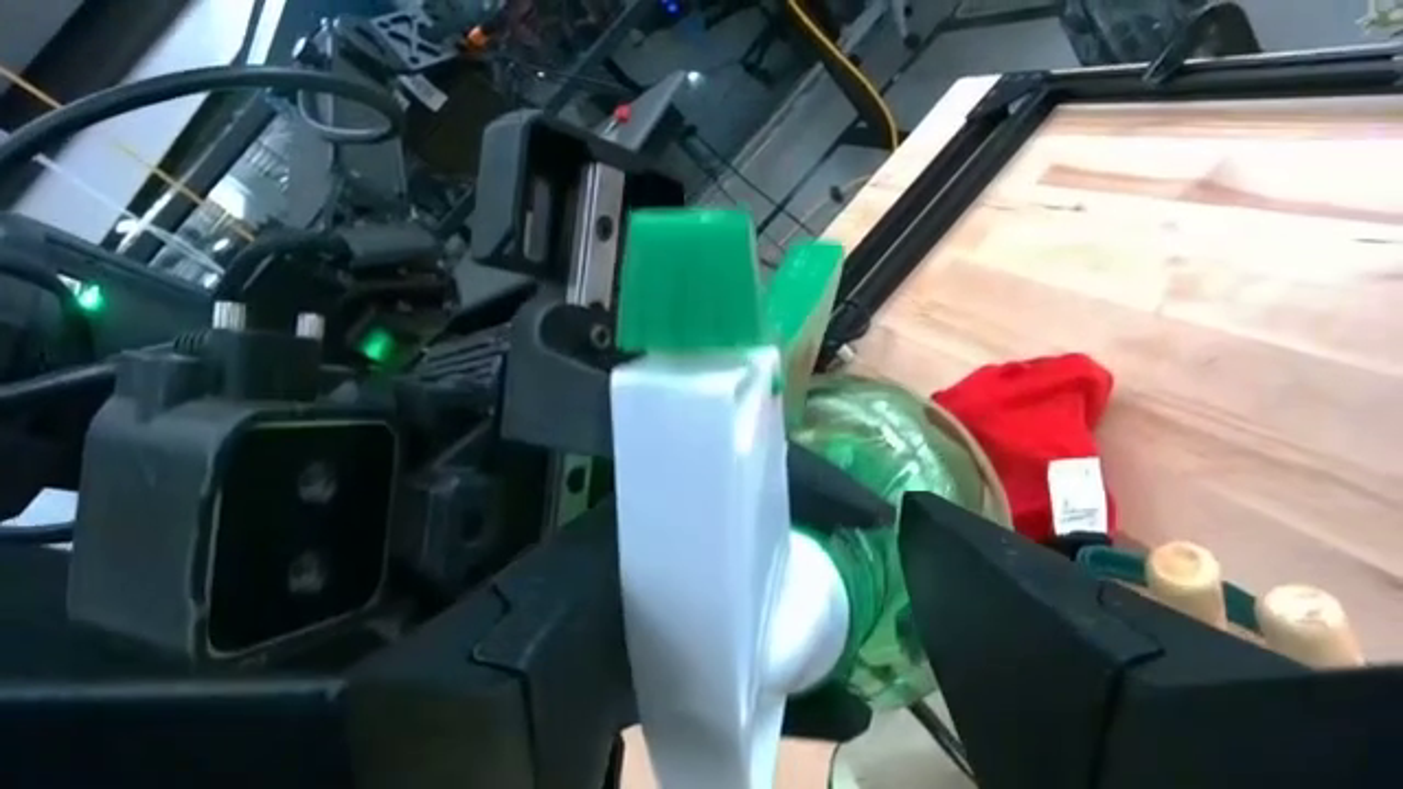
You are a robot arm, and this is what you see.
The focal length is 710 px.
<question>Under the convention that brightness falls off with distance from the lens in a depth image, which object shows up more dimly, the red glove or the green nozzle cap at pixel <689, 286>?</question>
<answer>the red glove</answer>
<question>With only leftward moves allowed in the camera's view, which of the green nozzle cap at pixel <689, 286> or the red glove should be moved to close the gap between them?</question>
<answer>the red glove</answer>
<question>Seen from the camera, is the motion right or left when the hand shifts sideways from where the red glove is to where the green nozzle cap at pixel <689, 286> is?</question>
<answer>left</answer>
